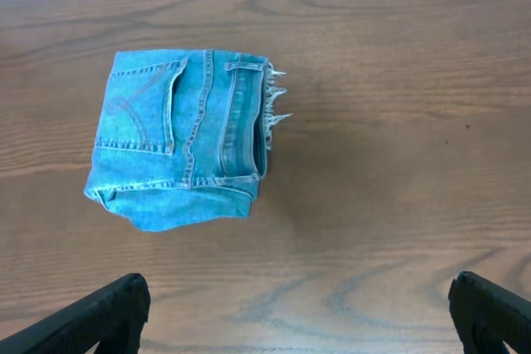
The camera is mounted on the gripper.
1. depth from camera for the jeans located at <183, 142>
I'd say 0.392 metres.
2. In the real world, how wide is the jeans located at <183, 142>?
The jeans located at <183, 142>: about 0.227 metres.
